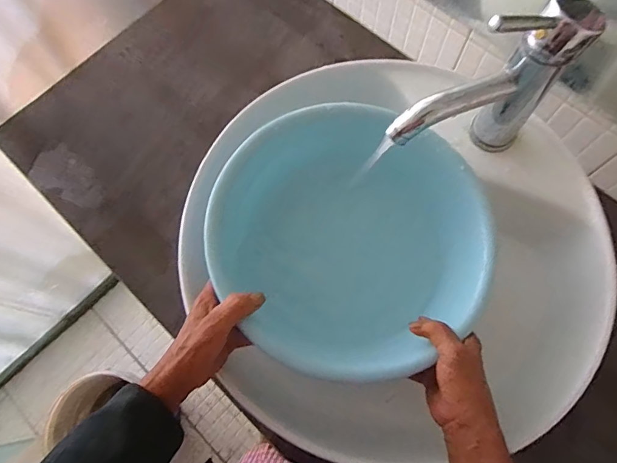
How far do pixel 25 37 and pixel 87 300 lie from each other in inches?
34.25

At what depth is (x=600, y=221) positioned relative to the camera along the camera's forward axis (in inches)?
18.22

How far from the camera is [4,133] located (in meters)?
0.71

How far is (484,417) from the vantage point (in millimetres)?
363

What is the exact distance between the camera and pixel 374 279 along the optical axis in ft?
1.60

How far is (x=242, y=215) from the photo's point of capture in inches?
18.25

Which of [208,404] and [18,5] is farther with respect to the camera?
[208,404]

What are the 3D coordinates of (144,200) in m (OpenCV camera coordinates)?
(-0.251, -0.047, 0.660)

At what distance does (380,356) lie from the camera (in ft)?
1.51

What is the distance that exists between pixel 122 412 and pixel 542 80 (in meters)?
0.47

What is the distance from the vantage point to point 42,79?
0.72 meters

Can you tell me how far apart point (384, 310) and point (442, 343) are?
0.10 meters

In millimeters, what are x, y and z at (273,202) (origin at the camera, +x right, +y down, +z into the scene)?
(-39, -32, 478)

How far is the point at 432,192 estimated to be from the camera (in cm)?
47.3

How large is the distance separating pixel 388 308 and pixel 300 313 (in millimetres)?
97

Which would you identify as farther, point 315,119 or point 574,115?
point 574,115

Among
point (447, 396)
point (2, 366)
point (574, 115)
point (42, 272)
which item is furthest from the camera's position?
point (2, 366)

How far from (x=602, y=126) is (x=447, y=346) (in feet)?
1.30

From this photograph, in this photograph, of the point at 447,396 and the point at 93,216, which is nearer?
the point at 447,396

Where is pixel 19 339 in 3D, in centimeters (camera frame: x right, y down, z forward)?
(-81.9, 30.7, 121.9)

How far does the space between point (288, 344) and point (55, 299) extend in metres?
1.01

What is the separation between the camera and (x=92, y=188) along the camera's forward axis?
666 mm

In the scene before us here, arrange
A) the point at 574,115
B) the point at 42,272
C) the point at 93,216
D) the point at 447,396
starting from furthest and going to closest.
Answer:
the point at 42,272 → the point at 93,216 → the point at 574,115 → the point at 447,396
